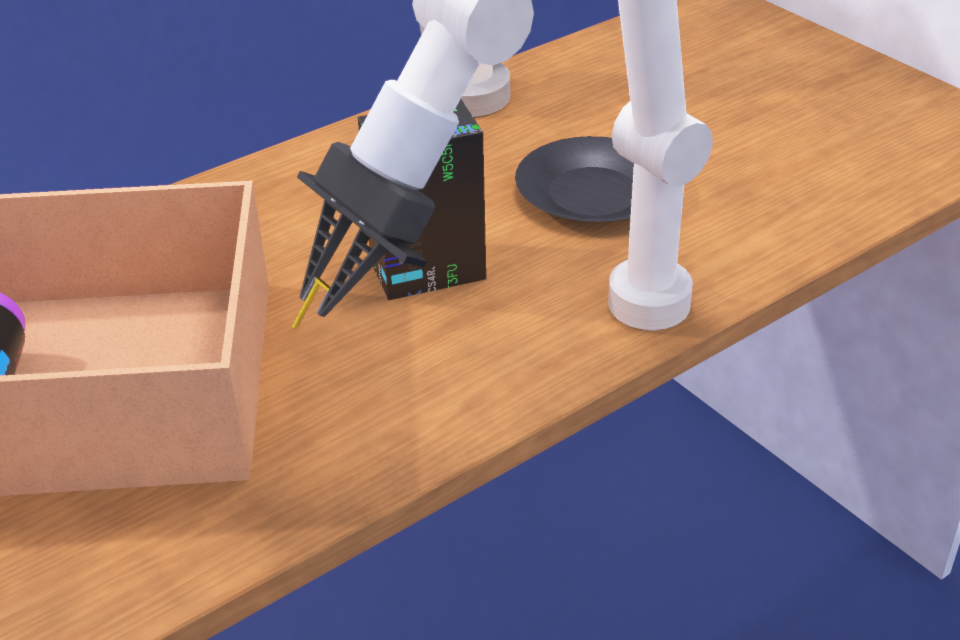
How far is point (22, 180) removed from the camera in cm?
278.3

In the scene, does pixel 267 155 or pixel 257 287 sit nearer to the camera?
pixel 257 287

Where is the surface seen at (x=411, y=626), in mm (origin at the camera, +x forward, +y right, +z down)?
(1839, -97, 436)

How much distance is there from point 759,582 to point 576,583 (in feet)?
0.875

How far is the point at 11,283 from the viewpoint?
1.218 m

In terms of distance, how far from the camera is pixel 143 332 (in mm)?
1192

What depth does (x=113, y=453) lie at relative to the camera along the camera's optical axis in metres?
1.018

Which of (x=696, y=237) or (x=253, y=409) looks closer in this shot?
(x=253, y=409)

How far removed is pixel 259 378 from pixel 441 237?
0.213 m

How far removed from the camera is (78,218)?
3.865 ft

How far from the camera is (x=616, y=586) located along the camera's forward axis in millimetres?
1887

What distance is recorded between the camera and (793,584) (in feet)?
6.180

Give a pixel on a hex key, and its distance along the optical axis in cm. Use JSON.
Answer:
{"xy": [308, 300], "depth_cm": 94.9}

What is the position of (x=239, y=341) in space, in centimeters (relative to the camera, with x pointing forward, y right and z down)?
(103.3, -19.2, 1.7)

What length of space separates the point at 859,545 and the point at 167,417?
126.8 centimetres

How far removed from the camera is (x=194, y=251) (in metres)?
1.210

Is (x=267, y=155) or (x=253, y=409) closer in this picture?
(x=253, y=409)

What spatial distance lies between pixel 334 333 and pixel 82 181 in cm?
176.7
